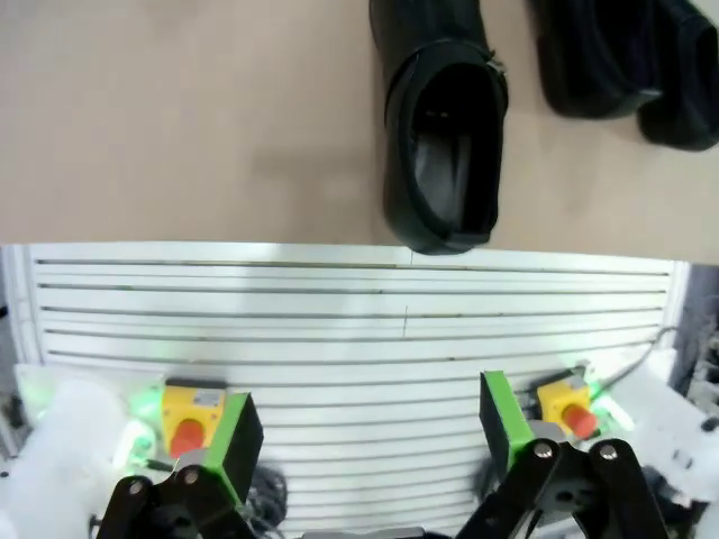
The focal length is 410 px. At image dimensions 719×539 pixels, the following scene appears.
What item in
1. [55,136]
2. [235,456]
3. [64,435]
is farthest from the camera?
[64,435]

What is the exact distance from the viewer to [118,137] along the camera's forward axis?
0.260 metres

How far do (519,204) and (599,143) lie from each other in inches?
4.38

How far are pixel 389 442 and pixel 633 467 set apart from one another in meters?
0.491

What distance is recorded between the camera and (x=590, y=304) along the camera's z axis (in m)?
0.535

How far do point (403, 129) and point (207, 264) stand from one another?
0.300 m

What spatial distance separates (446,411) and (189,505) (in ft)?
1.617

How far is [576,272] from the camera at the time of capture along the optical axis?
51.7 centimetres

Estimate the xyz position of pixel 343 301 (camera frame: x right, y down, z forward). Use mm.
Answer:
(-24, 28, 470)

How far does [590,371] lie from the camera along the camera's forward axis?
1.827 ft

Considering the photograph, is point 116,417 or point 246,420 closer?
point 246,420

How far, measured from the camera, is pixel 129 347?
43.8cm

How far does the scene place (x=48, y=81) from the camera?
0.233 m

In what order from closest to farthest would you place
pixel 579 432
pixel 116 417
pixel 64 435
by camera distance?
pixel 64 435
pixel 116 417
pixel 579 432

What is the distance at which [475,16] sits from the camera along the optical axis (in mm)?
230

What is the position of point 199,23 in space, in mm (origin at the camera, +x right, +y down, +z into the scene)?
(-125, -192, 249)

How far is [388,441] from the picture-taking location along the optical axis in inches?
21.05

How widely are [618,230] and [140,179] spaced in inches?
17.12

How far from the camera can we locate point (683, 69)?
250mm

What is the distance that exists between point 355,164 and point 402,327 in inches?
9.74

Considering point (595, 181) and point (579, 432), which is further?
point (579, 432)

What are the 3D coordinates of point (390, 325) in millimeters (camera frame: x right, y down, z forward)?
(31, 58, 488)

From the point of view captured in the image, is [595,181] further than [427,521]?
No
